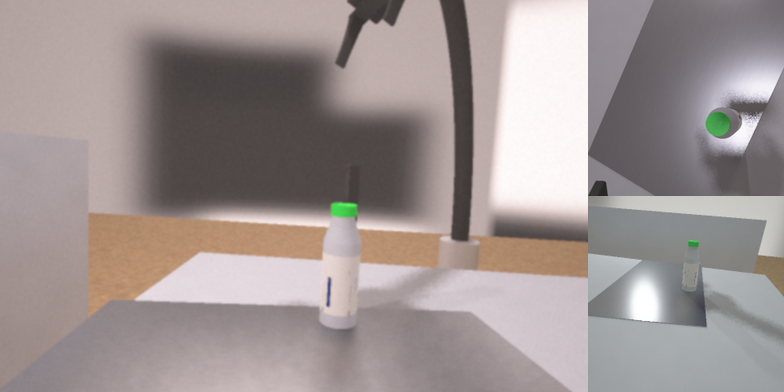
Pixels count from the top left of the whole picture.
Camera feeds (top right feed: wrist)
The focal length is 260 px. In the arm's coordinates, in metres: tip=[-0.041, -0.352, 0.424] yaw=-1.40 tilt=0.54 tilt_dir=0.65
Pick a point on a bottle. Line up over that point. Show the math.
Bottle: at (723, 123)
Going straight down, the gripper lands at: (742, 136)
Error right in the image: about -0.015 m
Error up in the image: about 0.028 m
Image right, in the arm's axes = (cos(yaw), sin(yaw)) = (cos(-1.40), sin(-1.40)) = (0.170, -0.985)
Image up, in the arm's axes = (-sin(yaw), cos(yaw)) = (0.985, 0.170)
Move = error right * image right + error up * image up = -0.015 * (0.170, -0.985) + 0.028 * (0.985, 0.170) = (0.025, 0.020) m
Goal = tip + move = (-0.041, -0.352) + (0.025, 0.020) = (-0.016, -0.332) m
Length of the move = sqrt(0.025^2 + 0.020^2) = 0.032 m
Lined up before moving (within 0.02 m)? 0.032 >= 0.02, so no
